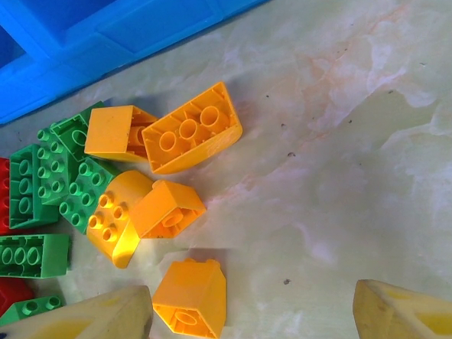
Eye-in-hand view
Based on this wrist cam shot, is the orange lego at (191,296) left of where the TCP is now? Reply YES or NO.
YES
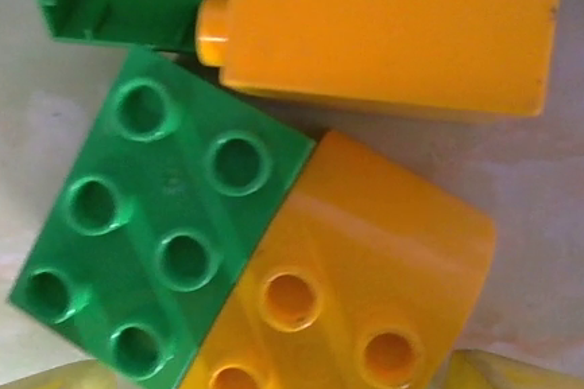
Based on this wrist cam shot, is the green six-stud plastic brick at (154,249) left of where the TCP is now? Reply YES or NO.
YES
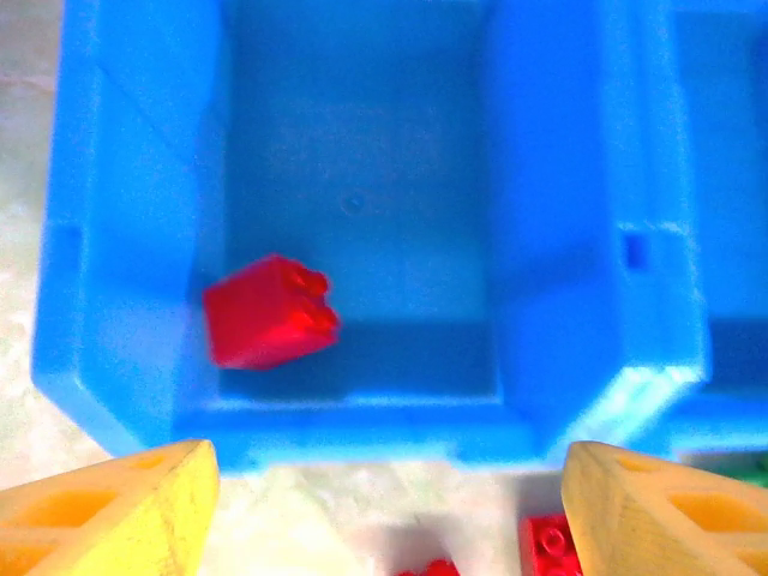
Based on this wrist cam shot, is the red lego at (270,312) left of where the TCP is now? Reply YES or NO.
YES
